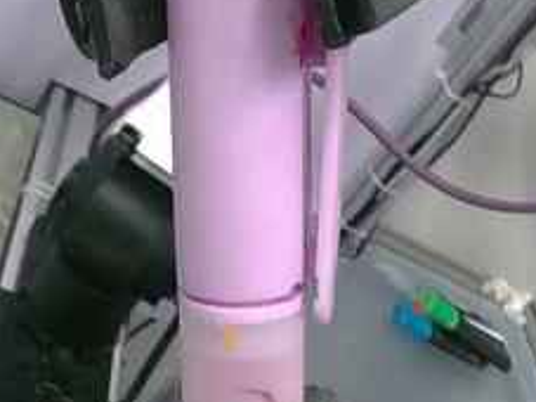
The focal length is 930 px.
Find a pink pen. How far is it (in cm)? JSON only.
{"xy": [239, 1], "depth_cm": 8.8}
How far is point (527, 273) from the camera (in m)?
1.091
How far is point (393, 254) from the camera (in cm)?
94.2
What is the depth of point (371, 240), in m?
0.936
